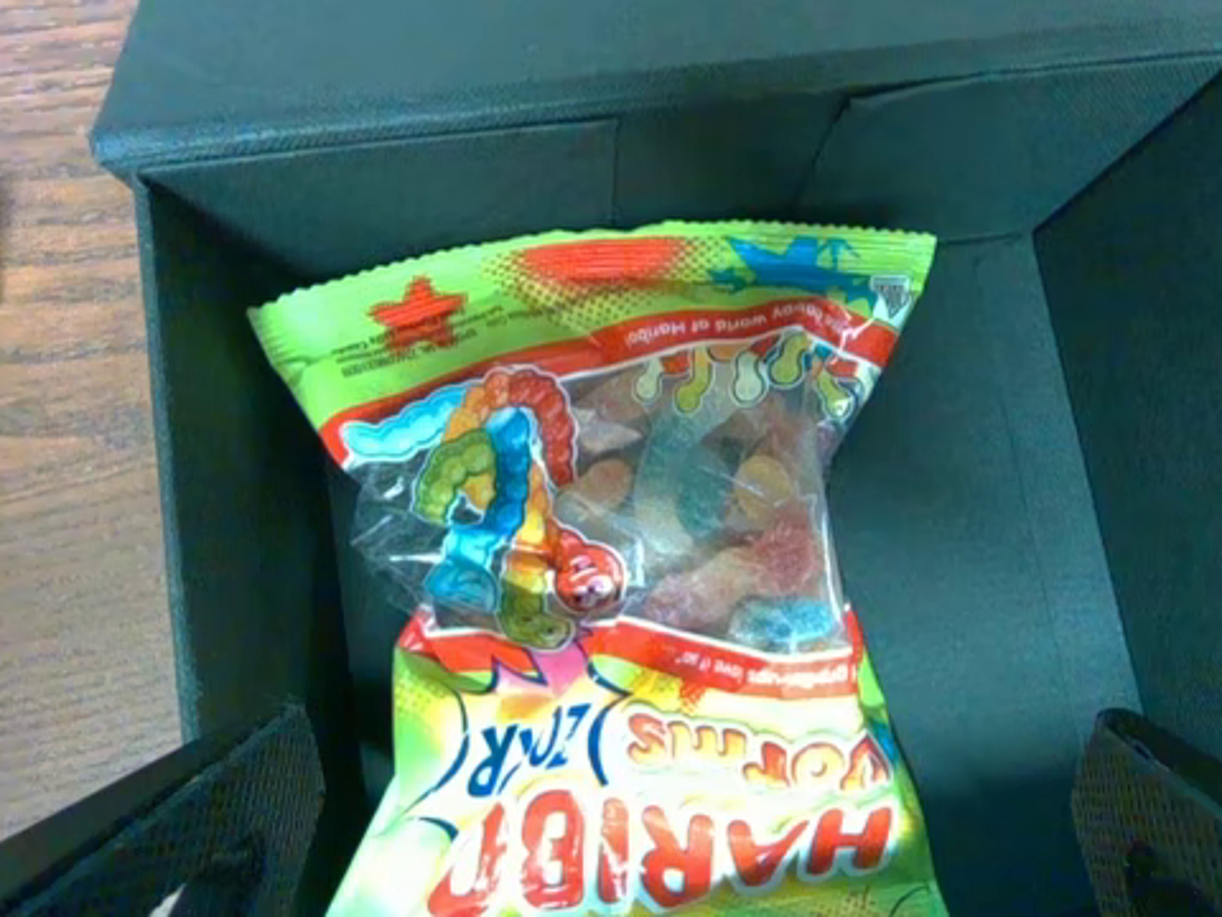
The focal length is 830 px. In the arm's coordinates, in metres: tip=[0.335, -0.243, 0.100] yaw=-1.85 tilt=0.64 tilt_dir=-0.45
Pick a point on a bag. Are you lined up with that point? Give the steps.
Bag: at (698, 816)
Spot straight below the gripper: (641, 686)
Offset right in the picture: about 0.011 m
Offset up in the picture: about -0.025 m
Picture right, in the arm's axes = (cos(yaw), sin(yaw)) = (cos(-1.85), sin(-1.85)) = (-0.276, -0.961)
Picture up, in the arm's axes = (-sin(yaw), cos(yaw)) = (0.961, -0.276)
Move = offset right * picture right + offset up * picture up = 0.011 * (-0.276, -0.961) + (-0.025) * (0.961, -0.276) = (-0.027, -0.004) m
Target = tip + move = (0.335, -0.243) + (-0.027, -0.004) = (0.308, -0.247) m
Distance to move = sqrt((-0.027)^2 + (-0.004)^2) = 0.027 m
Lined up (within 0.02 m)? 0.027 >= 0.02, so no
